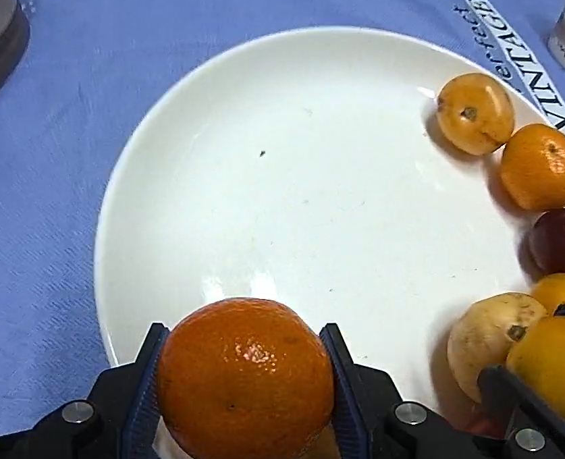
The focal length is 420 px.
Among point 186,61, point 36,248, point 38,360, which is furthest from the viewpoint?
point 186,61

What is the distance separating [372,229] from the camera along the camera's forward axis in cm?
19.5

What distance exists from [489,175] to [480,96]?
48 millimetres

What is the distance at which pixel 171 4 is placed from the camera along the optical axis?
0.259 metres

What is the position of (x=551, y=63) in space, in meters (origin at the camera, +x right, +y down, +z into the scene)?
(0.248, -0.148, 0.299)

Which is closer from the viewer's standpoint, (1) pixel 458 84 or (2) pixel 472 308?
(2) pixel 472 308

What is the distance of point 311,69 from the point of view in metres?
0.215

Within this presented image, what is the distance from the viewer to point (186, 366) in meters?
0.089

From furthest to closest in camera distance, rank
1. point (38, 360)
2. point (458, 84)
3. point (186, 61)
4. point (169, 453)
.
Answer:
point (186, 61) → point (458, 84) → point (38, 360) → point (169, 453)

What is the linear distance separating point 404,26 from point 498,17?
127 mm

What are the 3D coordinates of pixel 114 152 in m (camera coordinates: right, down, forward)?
(-0.087, -0.040, 0.200)

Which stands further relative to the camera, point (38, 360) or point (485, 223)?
point (485, 223)

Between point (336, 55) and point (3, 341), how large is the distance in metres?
0.224

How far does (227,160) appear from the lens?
0.639 feet

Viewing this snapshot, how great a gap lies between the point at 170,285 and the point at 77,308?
0.151 feet

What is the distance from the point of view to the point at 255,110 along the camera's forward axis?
0.672 feet

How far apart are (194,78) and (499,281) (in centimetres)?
18.0

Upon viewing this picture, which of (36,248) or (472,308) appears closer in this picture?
(472,308)

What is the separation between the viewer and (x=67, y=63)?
228 mm

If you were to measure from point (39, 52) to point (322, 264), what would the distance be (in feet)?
0.772

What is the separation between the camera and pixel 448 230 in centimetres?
20.0

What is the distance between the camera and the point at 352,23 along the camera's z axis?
10.73 inches

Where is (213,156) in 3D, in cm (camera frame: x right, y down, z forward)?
(-3.2, -3.5, 19.2)
